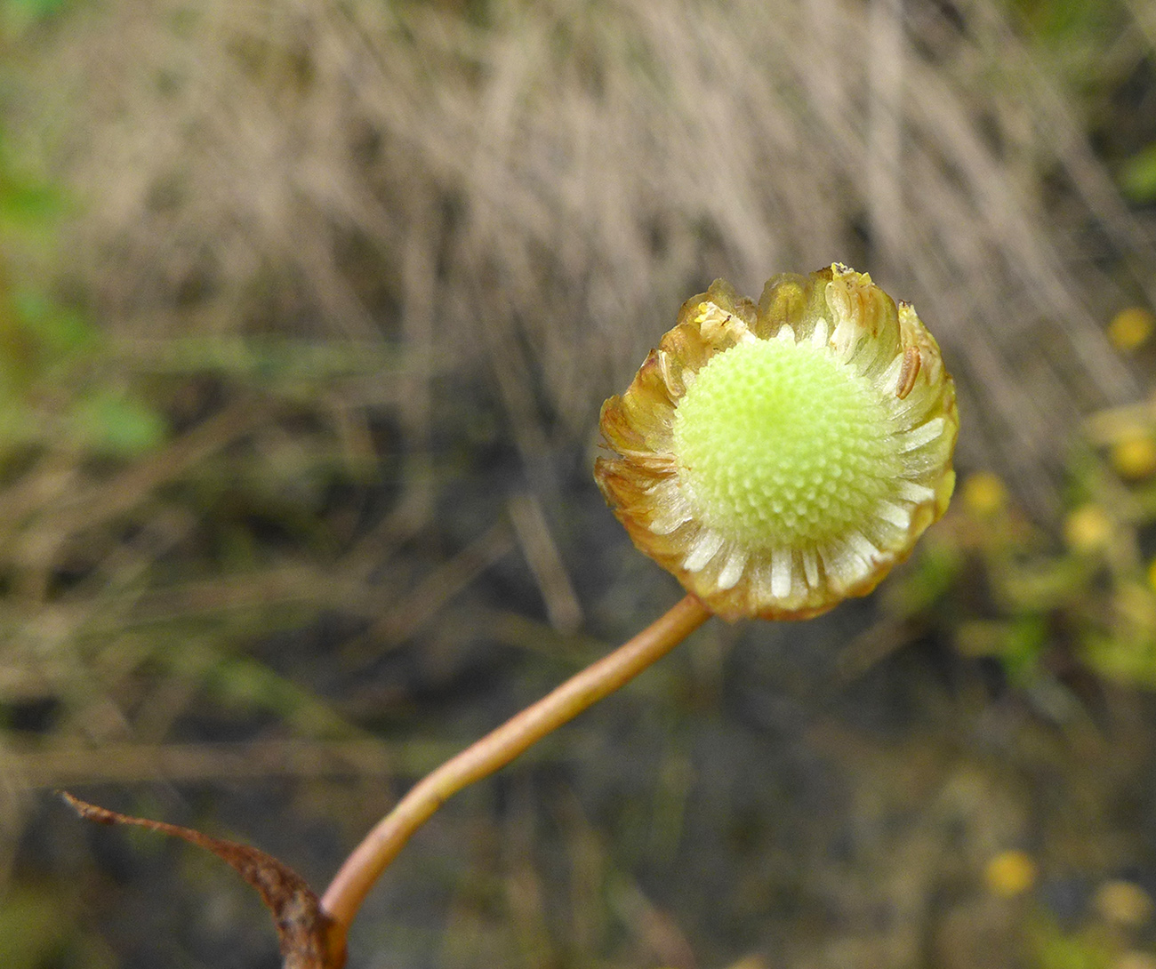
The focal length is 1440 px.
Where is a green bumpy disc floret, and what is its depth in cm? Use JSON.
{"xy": [784, 445], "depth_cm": 4.3}
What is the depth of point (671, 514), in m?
0.045
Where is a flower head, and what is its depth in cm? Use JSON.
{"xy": [785, 444], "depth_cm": 4.3}
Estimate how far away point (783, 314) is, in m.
0.047
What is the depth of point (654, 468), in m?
0.046
